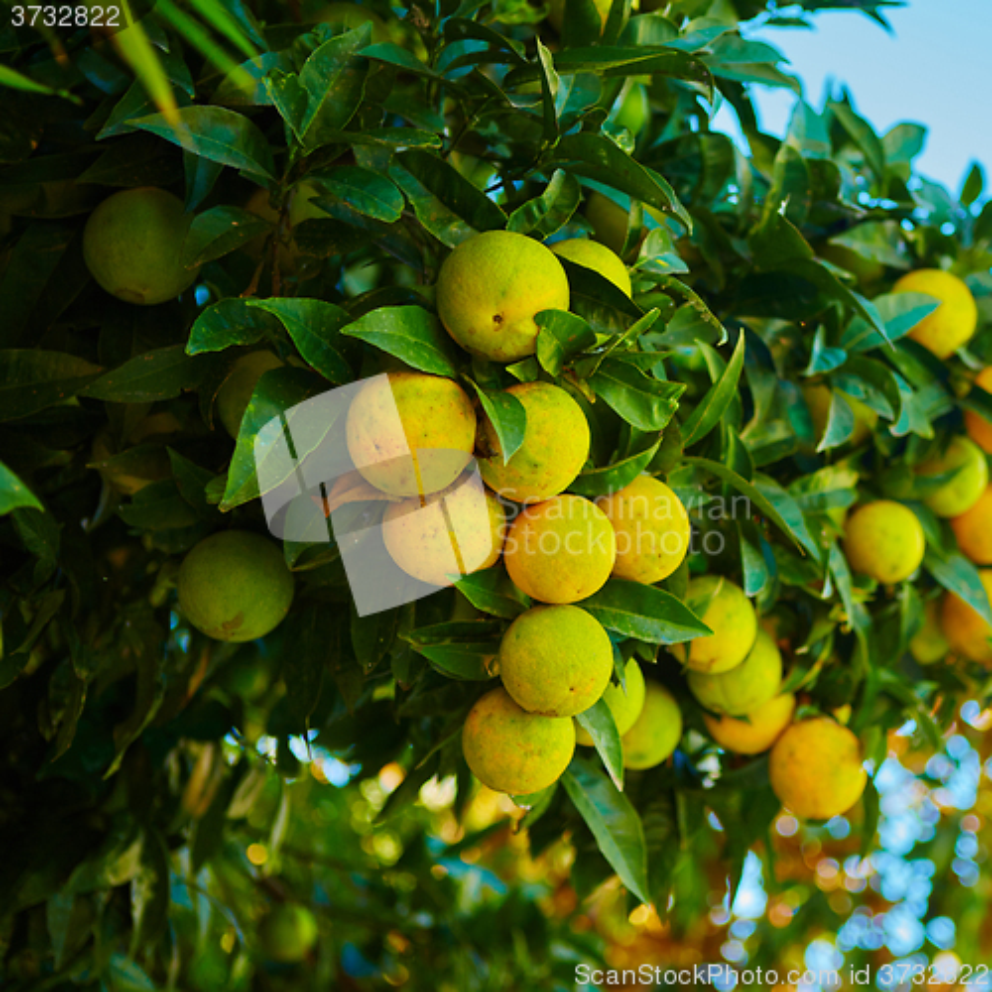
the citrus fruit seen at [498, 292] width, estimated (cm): 6
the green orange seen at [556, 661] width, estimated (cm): 6
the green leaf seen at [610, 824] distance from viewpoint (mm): 852
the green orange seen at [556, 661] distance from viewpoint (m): 0.70
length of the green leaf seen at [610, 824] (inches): 4
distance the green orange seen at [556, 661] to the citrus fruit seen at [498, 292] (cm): 19
